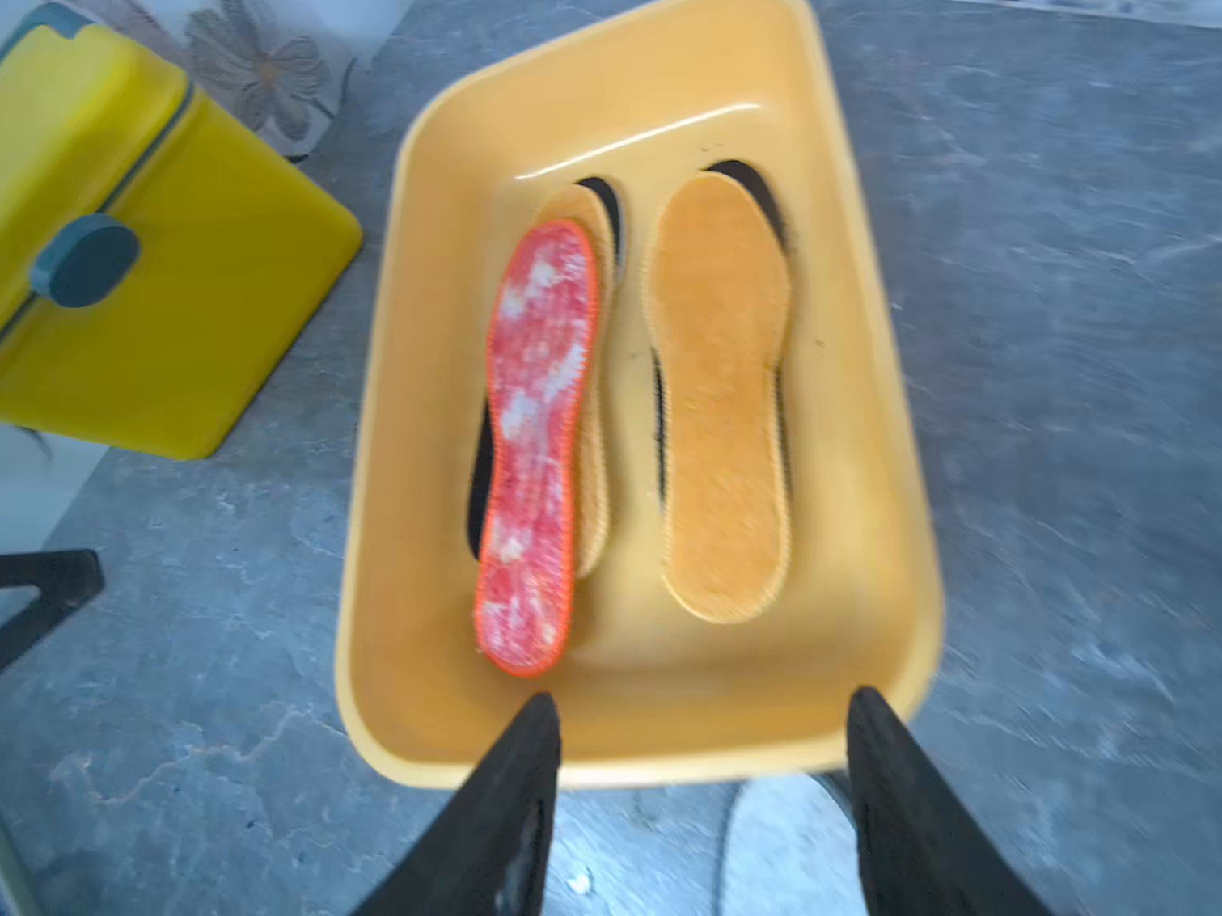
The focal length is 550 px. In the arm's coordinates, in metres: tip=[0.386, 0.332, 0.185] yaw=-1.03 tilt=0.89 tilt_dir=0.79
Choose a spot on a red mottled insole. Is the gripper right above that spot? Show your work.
Red mottled insole: pixel (549, 291)
Spot straight below the gripper: (802, 686)
Error right in the image ≈ -0.123 m
Error up in the image ≈ 0.186 m
Image right, in the arm's axes = (cos(yaw), sin(yaw)) = (cos(-1.03), sin(-1.03)) = (0.515, -0.857)
Image up, in the arm's axes = (-sin(yaw), cos(yaw)) = (0.857, 0.515)
Move = error right × image right + error up × image up = -0.123 × (0.515, -0.857) + 0.186 × (0.857, 0.515) = (0.096, 0.201) m
Goal = tip + move = (0.386, 0.332) + (0.096, 0.201) = (0.482, 0.533) m
Length of the move = √(0.096² + 0.201²) = 0.223 m
Lined up (within 0.02 m)? 0.223 ≥ 0.02, so no
